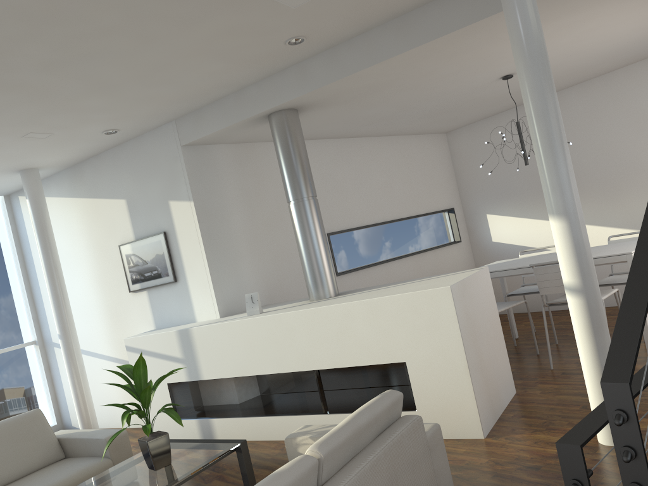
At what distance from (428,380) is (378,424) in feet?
3.57

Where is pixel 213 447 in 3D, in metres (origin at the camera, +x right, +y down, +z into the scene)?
(-0.59, 1.01, 2.99)

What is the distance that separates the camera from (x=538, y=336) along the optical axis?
5026mm

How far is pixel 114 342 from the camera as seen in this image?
5019mm

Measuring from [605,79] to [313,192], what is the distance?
3221 millimetres

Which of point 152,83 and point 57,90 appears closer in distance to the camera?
point 57,90

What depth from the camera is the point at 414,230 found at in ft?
20.1

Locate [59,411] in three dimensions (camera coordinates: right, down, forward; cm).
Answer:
(-264, 153, 561)

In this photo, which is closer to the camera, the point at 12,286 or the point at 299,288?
the point at 299,288

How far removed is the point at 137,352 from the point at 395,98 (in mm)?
2825

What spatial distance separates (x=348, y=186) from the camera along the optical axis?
543cm

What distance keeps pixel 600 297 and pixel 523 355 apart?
2.01 m

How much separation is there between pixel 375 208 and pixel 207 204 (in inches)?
74.9

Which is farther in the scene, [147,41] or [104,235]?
[104,235]

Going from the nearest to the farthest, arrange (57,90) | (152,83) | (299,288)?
(57,90), (152,83), (299,288)

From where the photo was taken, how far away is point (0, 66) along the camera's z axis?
8.97 ft

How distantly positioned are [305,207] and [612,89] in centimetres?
332

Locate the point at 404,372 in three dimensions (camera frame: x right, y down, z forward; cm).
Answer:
(46, 66, 322)

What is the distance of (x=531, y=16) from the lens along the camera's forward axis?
2.56 m

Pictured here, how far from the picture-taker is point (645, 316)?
1.08m

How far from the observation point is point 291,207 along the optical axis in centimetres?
396

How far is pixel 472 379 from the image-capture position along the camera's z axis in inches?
119

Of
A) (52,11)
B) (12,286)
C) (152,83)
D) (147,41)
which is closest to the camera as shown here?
(52,11)
